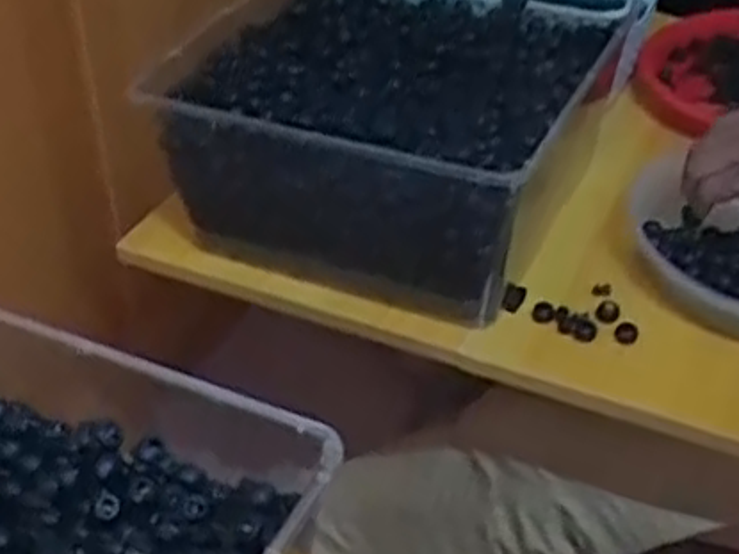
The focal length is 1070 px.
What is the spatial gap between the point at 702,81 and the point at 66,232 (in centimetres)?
70.3

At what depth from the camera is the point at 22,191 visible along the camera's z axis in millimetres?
1167

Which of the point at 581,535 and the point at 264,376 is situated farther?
the point at 264,376

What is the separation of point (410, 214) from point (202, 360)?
25.10 inches

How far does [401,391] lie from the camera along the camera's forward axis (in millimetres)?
1190

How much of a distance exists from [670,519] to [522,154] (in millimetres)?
310

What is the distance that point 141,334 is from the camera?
1293 millimetres

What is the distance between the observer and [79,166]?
3.782 ft

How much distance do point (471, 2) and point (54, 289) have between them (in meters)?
0.64

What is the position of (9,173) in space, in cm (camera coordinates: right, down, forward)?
(-39.2, -11.3, 115.0)

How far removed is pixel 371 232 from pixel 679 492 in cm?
29.3

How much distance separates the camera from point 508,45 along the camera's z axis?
86.5 cm

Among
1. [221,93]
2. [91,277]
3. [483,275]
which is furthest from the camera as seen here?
[91,277]

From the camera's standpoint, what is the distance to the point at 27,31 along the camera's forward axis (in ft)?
3.41

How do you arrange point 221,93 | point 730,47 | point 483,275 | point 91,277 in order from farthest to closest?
1. point 91,277
2. point 730,47
3. point 221,93
4. point 483,275

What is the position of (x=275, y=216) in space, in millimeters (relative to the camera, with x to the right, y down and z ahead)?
(-70, -45, 785)

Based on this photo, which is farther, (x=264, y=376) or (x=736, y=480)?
(x=264, y=376)

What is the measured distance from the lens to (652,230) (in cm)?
80.5

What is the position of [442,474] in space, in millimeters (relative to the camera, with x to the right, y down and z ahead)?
(65, 175, 948)

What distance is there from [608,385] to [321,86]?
318 mm

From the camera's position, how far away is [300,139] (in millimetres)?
701

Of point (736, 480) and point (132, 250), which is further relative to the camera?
point (132, 250)

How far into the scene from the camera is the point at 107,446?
1.753 ft
